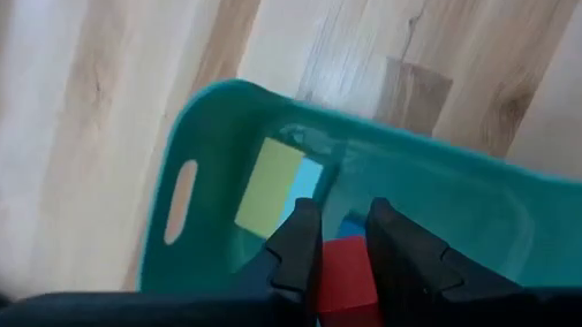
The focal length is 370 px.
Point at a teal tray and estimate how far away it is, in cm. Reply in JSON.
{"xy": [550, 229], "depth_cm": 20.7}
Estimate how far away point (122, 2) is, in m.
0.27
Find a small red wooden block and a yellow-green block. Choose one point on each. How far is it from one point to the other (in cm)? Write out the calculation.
Small red wooden block: at (347, 310), depth ≈ 7.8 cm
Yellow-green block: at (278, 158), depth ≈ 23.3 cm
Offset in the image plane ≈ 4.0 cm
Depth offset = 23.3 - 7.8 = 15.5 cm
Distance = √(offset in the image plane² + depth offset²) = √(4.0² + 15.5²) = 16.0 cm
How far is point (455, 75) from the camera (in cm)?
21.8
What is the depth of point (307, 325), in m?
0.06
